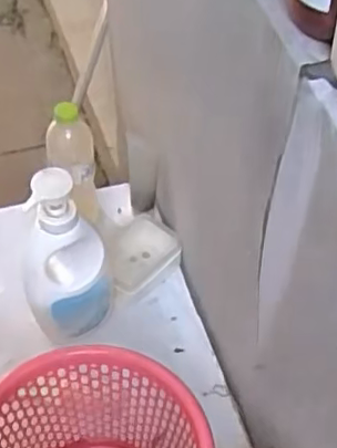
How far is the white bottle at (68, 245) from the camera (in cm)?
82.8
